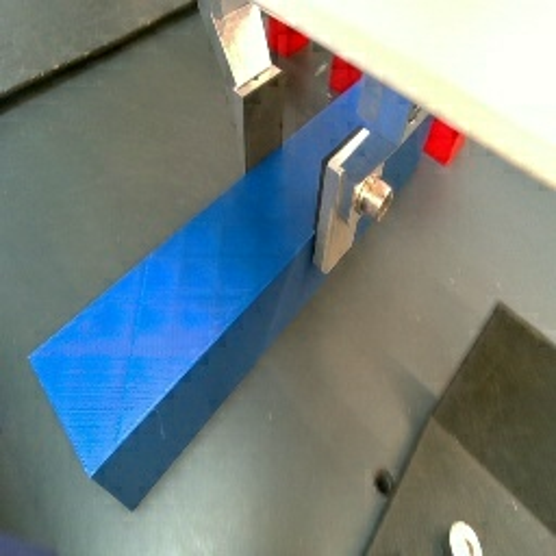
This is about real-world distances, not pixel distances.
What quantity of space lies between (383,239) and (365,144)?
0.058 metres

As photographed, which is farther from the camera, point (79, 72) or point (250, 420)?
point (79, 72)

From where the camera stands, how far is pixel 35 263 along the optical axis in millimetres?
164

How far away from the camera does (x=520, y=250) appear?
0.592 feet

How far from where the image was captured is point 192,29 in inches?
10.96

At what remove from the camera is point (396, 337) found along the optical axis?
0.502 ft

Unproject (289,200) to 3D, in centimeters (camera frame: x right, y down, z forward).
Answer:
(0.9, -2.8, 16.0)

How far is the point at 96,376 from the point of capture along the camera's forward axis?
114mm

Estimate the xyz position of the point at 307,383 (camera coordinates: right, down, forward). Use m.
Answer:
(0.015, 0.032, 0.141)

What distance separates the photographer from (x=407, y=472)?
12.0 centimetres

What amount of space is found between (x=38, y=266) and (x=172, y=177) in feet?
0.250

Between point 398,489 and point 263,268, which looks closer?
point 398,489

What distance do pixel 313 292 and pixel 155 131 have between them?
0.432 feet

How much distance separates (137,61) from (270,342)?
0.203 m

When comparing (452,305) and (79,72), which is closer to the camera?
(452,305)

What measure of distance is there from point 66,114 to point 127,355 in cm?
16.5

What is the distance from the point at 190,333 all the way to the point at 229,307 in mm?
16

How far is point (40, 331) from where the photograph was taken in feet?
0.483

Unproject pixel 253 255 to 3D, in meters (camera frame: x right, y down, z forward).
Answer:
(-0.008, -0.008, 0.144)

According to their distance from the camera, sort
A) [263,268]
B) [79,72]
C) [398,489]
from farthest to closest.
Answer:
[79,72], [263,268], [398,489]

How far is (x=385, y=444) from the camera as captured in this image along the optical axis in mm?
131

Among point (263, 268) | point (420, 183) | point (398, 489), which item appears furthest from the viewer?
point (420, 183)

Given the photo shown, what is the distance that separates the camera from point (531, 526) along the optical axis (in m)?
0.114
